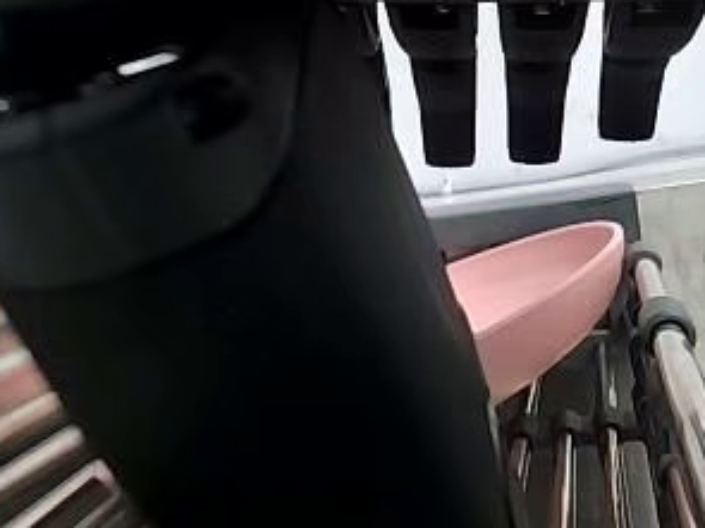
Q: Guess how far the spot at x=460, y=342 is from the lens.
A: Approx. 7.1 cm.
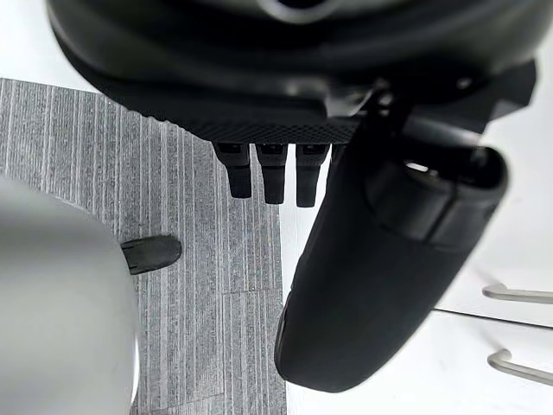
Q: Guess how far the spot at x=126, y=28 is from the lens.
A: Approx. 4.2 cm.
